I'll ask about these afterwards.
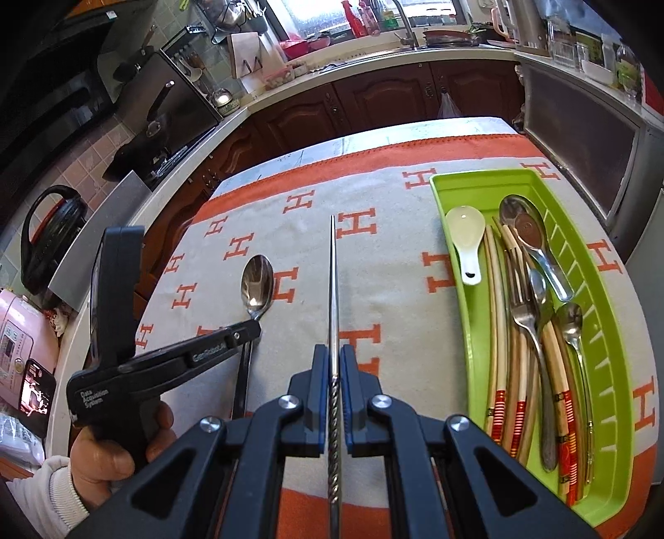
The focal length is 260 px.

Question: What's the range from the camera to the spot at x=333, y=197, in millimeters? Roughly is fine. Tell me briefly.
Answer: The spot at x=333, y=197 is at a depth of 325 mm.

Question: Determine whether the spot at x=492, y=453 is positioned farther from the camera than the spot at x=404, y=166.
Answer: No

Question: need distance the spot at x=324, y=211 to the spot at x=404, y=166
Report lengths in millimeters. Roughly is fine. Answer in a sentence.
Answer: The direct distance between the spot at x=324, y=211 and the spot at x=404, y=166 works out to 130 mm.

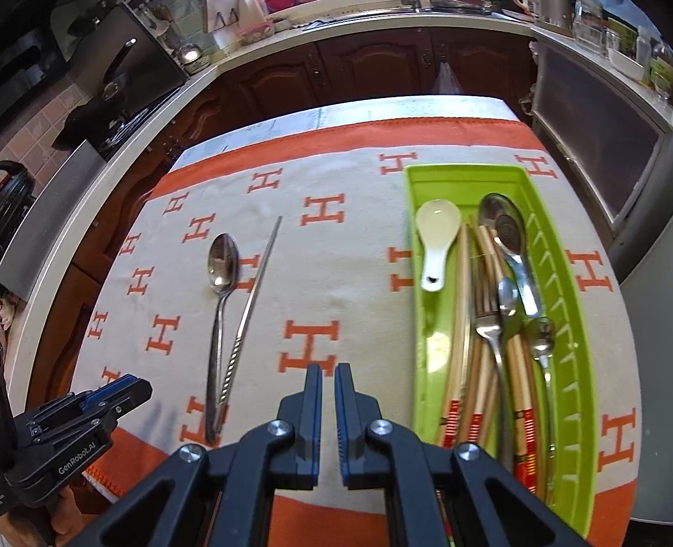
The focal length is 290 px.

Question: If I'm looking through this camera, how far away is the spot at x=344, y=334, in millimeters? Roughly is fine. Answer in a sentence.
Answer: The camera is separated from the spot at x=344, y=334 by 215 mm.

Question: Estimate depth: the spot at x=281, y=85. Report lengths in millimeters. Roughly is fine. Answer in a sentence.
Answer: The spot at x=281, y=85 appears at a camera distance of 820 mm.

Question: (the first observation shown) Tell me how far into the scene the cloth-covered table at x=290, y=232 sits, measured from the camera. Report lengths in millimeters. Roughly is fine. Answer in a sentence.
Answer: From where the picture was taken, the cloth-covered table at x=290, y=232 is about 315 mm away.

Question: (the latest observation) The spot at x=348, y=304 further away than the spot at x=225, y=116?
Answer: No

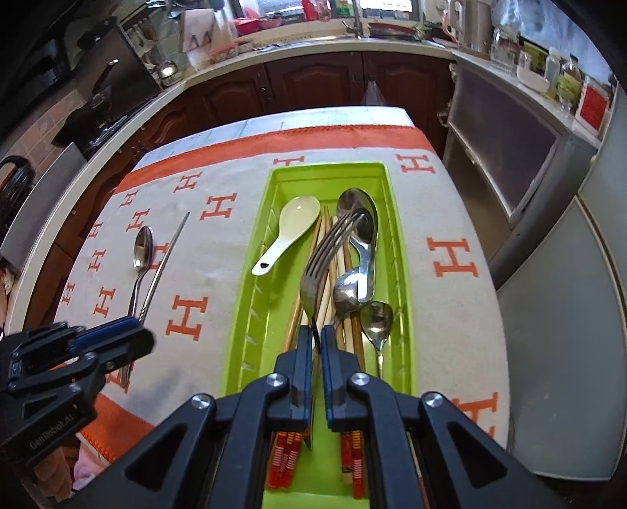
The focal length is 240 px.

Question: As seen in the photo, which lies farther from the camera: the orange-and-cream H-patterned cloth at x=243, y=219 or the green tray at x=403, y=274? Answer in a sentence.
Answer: Depth comparison of the orange-and-cream H-patterned cloth at x=243, y=219 and the green tray at x=403, y=274: the farther is the orange-and-cream H-patterned cloth.

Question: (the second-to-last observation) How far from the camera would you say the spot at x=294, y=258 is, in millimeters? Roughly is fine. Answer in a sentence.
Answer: From where the picture was taken, the spot at x=294, y=258 is about 270 mm away.

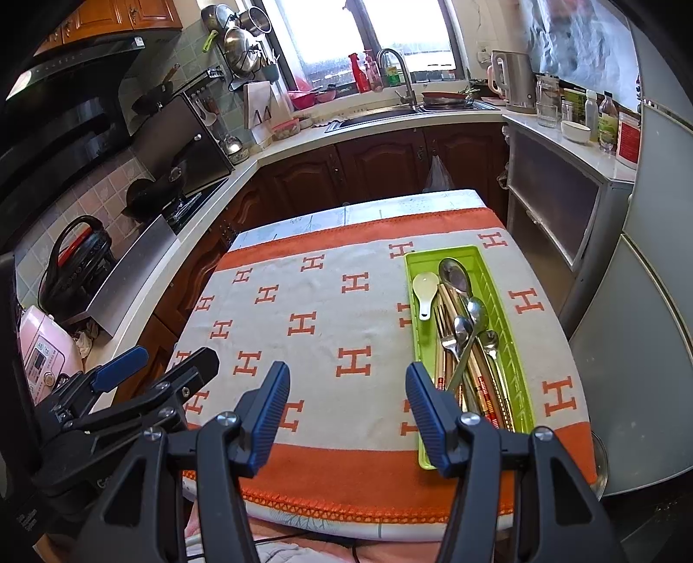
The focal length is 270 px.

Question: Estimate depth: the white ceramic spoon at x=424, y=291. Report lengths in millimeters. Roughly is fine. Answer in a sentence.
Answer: The camera sees the white ceramic spoon at x=424, y=291 at a depth of 376 mm.

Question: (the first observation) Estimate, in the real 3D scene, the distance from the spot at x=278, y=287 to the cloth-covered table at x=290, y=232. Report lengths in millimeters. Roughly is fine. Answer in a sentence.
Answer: The straight-line distance between the spot at x=278, y=287 and the cloth-covered table at x=290, y=232 is 85 mm.

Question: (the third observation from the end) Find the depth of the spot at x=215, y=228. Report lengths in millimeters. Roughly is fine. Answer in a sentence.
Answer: The spot at x=215, y=228 lies at roughly 330 mm from the camera.

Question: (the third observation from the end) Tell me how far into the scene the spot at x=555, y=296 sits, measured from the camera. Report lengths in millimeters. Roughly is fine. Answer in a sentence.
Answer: Seen from the camera, the spot at x=555, y=296 lies at a depth of 163 mm.

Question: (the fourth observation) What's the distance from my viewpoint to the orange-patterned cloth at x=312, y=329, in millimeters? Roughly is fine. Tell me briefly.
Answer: The depth of the orange-patterned cloth at x=312, y=329 is 403 mm.

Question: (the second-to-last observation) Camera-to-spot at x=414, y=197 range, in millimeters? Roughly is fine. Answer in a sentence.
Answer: Looking through the camera, the spot at x=414, y=197 is about 246 mm away.

